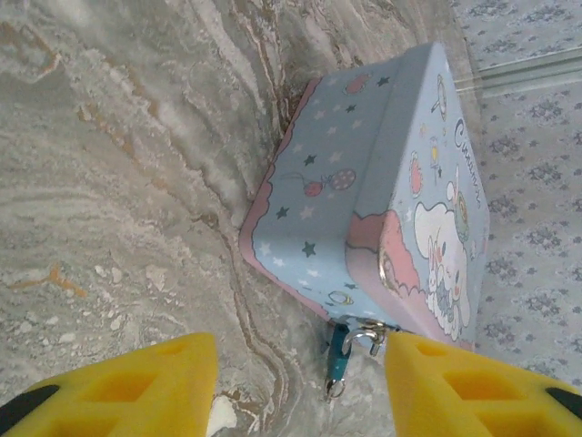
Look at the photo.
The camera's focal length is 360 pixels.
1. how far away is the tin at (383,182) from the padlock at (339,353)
around 13.1cm
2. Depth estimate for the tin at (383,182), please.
around 14.1cm
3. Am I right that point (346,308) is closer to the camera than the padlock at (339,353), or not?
yes
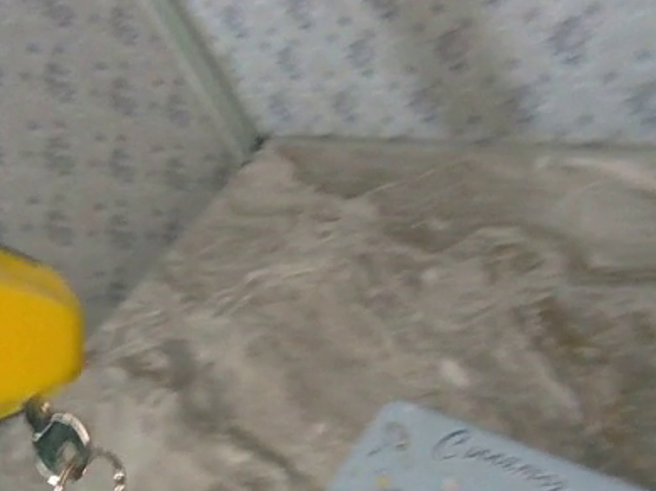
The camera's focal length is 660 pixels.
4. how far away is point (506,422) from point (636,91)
around 28.5cm
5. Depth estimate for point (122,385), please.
around 67.0cm
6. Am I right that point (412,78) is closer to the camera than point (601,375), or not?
no
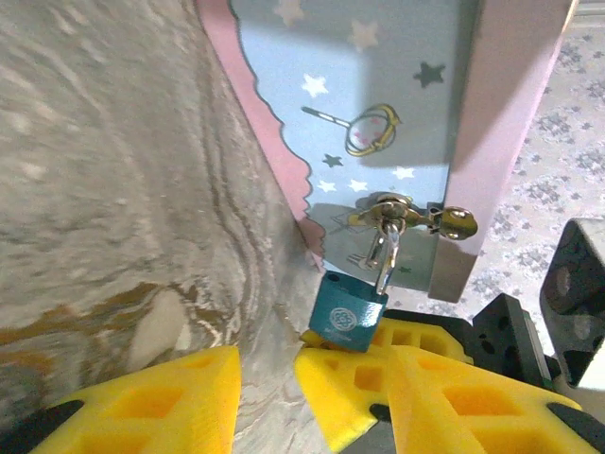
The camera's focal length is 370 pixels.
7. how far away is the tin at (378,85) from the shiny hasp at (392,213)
around 5.4cm
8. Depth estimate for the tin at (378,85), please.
around 9.2cm
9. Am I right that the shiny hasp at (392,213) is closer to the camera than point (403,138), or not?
no
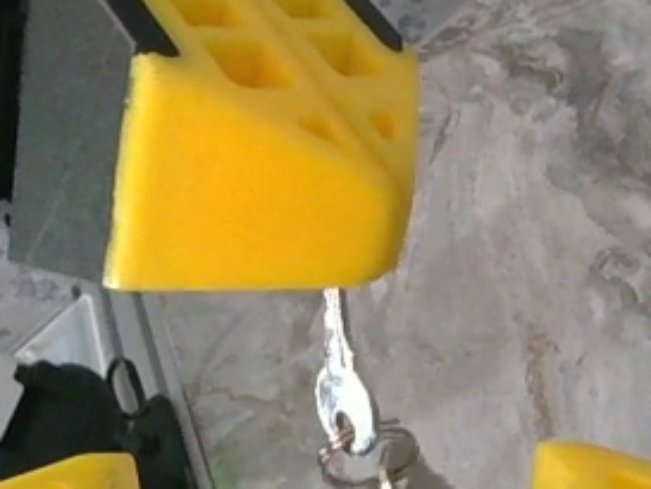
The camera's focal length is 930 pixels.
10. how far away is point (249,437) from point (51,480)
around 55.0cm
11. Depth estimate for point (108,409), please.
around 59.4cm
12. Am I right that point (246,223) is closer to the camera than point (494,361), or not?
yes
